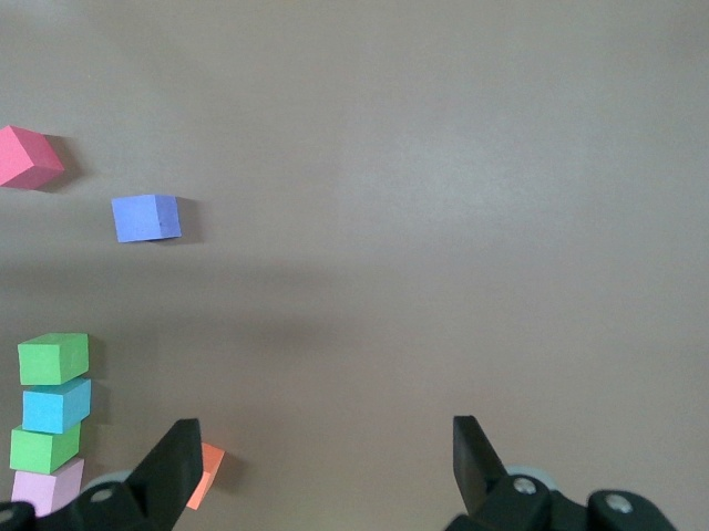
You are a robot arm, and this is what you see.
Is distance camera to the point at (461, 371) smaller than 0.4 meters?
nope
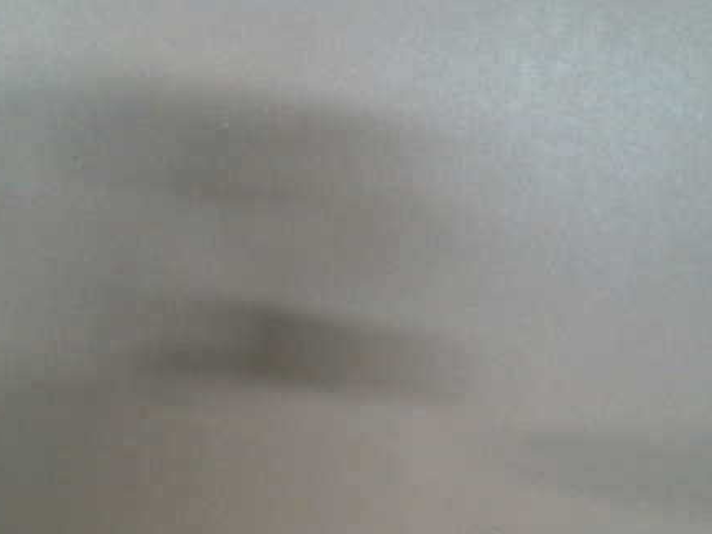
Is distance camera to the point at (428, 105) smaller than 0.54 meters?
yep
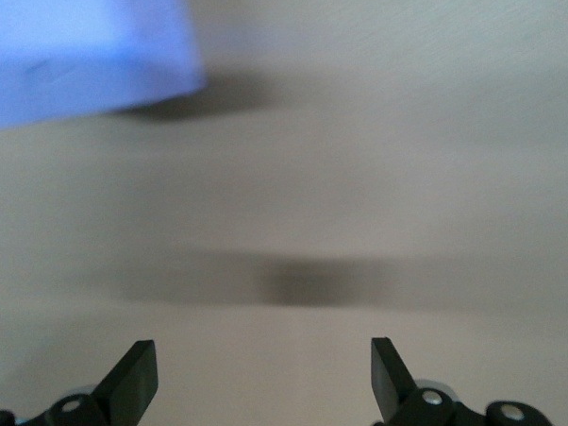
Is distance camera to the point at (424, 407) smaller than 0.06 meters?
nope
